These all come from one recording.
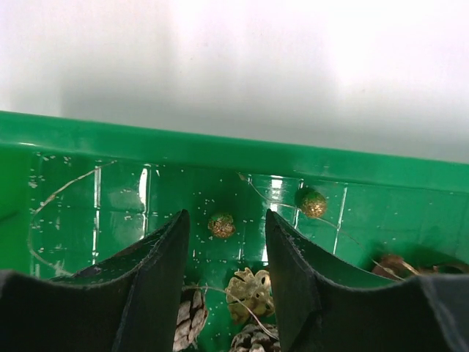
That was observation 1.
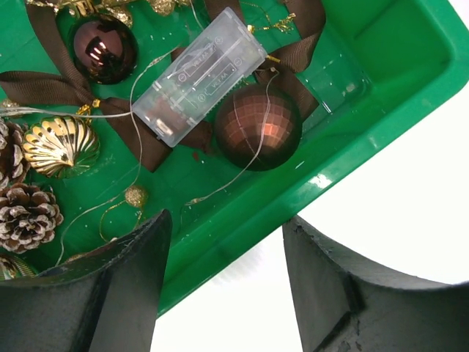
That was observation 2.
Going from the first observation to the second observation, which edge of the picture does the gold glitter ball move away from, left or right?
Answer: right
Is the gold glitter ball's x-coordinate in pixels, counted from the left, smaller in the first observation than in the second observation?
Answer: no
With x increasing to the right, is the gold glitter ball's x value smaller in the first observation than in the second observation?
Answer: no
